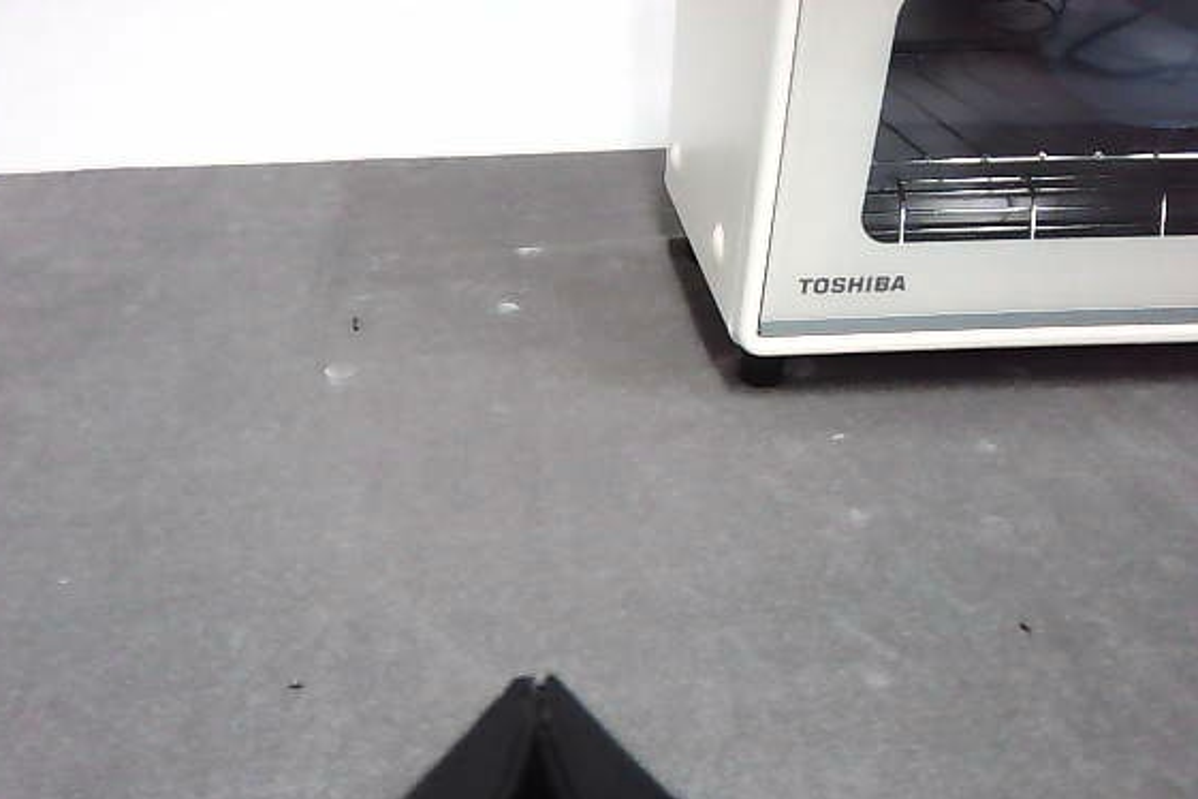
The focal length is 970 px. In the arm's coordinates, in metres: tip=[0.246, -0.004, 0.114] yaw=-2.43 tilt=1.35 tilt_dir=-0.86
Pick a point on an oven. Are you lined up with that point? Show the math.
Oven: pixel (818, 174)
Where the gripper would land if lowered straight down: below the image
Gap right in the image: about 0.101 m
Gap up in the image: about 0.268 m
Image right, in the arm's axes = (cos(yaw), sin(yaw)) = (cos(-2.43), sin(-2.43)) = (-0.757, -0.653)
Image up, in the arm's axes = (-sin(yaw), cos(yaw)) = (0.653, -0.757)
Move = gap right * image right + gap up * image up = 0.101 * (-0.757, -0.653) + 0.268 * (0.653, -0.757) = (0.099, -0.269) m
New position = tip + move = (0.246, -0.004) + (0.099, -0.269) = (0.345, -0.273) m
Length of the move = sqrt(0.099^2 + (-0.269)^2) = 0.287 m
Lined up (within 0.02 m)? 0.287 >= 0.02, so no
